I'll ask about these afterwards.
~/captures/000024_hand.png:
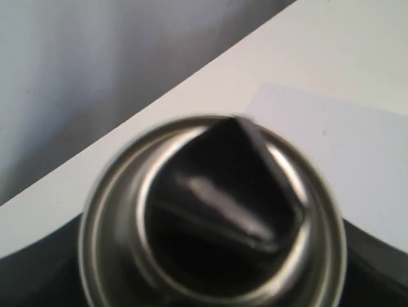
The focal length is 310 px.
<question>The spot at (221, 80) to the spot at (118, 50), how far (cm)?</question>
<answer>Best guess: 18.0 cm.</answer>
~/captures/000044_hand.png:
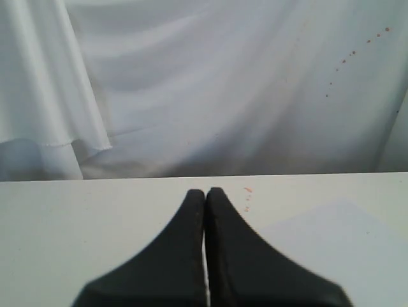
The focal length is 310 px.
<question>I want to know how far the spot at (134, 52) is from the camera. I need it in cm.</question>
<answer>About 69.5 cm from the camera.</answer>
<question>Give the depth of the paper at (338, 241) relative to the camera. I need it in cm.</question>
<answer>It's about 53.0 cm away.</answer>
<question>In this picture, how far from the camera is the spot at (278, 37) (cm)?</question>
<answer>I'd say 69.9 cm.</answer>
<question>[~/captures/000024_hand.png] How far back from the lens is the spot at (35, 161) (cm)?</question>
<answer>The camera is 51.4 cm from the spot at (35, 161).</answer>
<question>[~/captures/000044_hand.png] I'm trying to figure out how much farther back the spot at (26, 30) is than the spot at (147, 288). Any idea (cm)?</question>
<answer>My estimate is 57.5 cm.</answer>
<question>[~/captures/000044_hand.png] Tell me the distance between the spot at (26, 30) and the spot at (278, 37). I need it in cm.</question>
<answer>They're about 52.2 cm apart.</answer>
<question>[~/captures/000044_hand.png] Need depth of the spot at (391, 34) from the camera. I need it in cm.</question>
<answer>I'd say 71.2 cm.</answer>
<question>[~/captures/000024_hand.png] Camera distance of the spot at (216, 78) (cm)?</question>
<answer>41.4 cm, roughly.</answer>
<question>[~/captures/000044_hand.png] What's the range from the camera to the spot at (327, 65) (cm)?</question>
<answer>Somewhere near 74.0 cm.</answer>
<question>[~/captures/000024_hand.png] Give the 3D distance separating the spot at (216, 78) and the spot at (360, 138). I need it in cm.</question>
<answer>My estimate is 19.0 cm.</answer>
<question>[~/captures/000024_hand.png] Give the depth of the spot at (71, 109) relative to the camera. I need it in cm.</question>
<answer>I'd estimate 49.4 cm.</answer>
